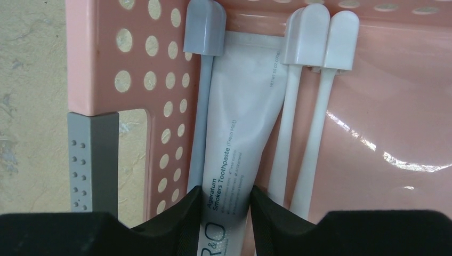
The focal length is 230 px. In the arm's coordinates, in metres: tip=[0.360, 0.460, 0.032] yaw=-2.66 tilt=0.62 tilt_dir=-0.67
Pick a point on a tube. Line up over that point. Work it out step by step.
Tube: pixel (248, 71)
Where the gripper would land: (226, 187)
Gap right in the picture ≈ 0.014 m
Gap up in the picture ≈ 0.070 m
Picture right, in the arm's axes = (cos(yaw), sin(yaw)) = (cos(-2.66), sin(-2.66)) = (-0.886, -0.463)
Picture up, in the arm's axes = (-sin(yaw), cos(yaw)) = (0.463, -0.886)
Move = gap right × picture right + gap up × picture up = 0.014 × (-0.886, -0.463) + 0.070 × (0.463, -0.886) = (0.020, -0.069) m
Goal = tip + move = (0.360, 0.460) + (0.020, -0.069) = (0.380, 0.391) m
Distance to move = √(0.020² + (-0.069)²) = 0.072 m
Lined up before the move (within 0.02 m)? 0.072 ≥ 0.02, so no
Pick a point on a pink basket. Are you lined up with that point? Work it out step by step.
Pink basket: pixel (385, 164)
Where the gripper would land: (226, 187)
Gap right in the picture ≈ 0.091 m
Gap up in the picture ≈ 0.019 m
Picture right, in the arm's axes = (cos(yaw), sin(yaw)) = (cos(-2.66), sin(-2.66)) = (-0.886, -0.463)
Picture up, in the arm's axes = (-sin(yaw), cos(yaw)) = (0.463, -0.886)
Move = gap right × picture right + gap up × picture up = 0.091 × (-0.886, -0.463) + 0.019 × (0.463, -0.886) = (-0.072, -0.059) m
Goal = tip + move = (0.360, 0.460) + (-0.072, -0.059) = (0.288, 0.401) m
Distance to move = √((-0.072)² + (-0.059)²) = 0.093 m
Lined up (within 0.02 m)? 0.093 ≥ 0.02, so no
